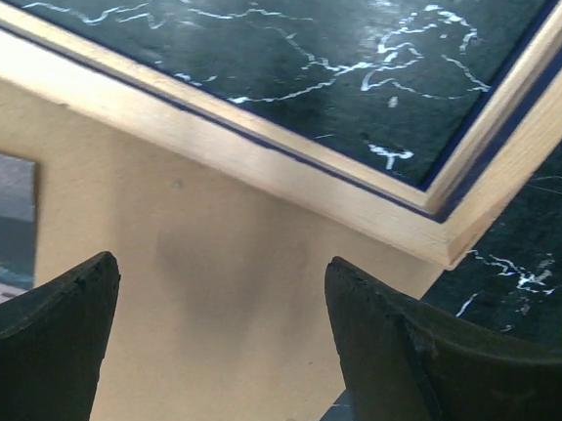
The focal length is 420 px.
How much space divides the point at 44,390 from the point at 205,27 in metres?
0.12

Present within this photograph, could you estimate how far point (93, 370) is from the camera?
0.12 m

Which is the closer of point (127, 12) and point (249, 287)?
point (127, 12)

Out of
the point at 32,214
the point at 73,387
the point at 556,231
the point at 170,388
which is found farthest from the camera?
the point at 170,388

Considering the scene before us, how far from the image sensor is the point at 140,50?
142 millimetres

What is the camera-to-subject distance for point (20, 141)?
14.9 cm

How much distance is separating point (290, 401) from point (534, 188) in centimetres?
14.6

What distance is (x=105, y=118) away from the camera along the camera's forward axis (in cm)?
13.4

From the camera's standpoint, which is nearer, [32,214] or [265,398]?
[32,214]

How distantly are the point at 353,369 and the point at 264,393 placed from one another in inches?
4.26

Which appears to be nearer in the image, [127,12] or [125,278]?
[127,12]

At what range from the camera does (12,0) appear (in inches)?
5.18

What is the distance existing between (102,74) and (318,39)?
72mm

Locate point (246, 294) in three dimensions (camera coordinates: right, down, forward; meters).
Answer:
(-0.015, 0.037, 0.185)

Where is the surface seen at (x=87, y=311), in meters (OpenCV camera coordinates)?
(-0.053, 0.028, 0.111)

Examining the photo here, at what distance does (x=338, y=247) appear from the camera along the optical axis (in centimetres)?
17.6

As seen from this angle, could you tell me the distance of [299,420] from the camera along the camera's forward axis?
222 millimetres

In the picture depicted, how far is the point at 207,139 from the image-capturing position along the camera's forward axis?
0.14 m

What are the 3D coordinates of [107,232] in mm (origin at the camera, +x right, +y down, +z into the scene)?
(-72, 9, 168)

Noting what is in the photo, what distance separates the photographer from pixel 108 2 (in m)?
0.14

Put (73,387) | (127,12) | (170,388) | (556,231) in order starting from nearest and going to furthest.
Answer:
(73,387), (127,12), (556,231), (170,388)

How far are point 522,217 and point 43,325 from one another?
175mm

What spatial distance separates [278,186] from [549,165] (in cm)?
10.3
